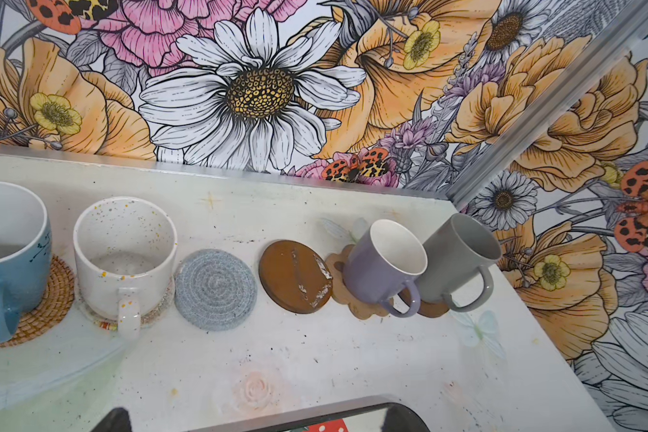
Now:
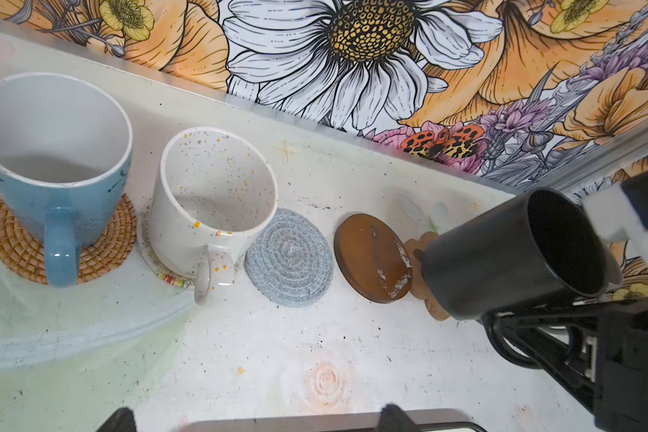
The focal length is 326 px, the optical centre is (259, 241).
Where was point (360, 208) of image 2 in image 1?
[282, 235]
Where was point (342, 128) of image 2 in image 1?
[266, 170]
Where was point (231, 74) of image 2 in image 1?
[156, 146]
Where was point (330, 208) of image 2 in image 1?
[254, 241]
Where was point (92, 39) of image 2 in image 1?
[32, 140]
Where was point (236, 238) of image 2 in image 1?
[140, 279]
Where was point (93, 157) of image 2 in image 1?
[20, 237]
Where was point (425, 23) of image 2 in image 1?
[303, 81]
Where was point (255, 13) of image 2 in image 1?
[163, 98]
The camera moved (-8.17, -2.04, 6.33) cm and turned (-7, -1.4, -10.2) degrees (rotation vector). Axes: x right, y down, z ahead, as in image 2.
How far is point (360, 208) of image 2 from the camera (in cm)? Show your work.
In image 1: (282, 235)
Lens distortion: small
Without the rotation = (282, 235) rotated by (7, 1.4, 10.2) degrees = (295, 200)
Parallax in x = 295 − 360 = -65 px
Pixels from centre = 295 − 259 = 36 px
Depth = (focal length × move right − pixels from centre × move ahead) / parallax = (326 × (-8.17) − 36 × 6.33) / (-65) = (-2663.42 − 227.88) / (-65) = -2891.3 / (-65) = 44.5 cm
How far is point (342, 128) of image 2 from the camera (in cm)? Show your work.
In image 1: (266, 170)
Lens distortion: small, but non-square pixels can throw off triangulation
Estimated depth ≈ 53.8 cm
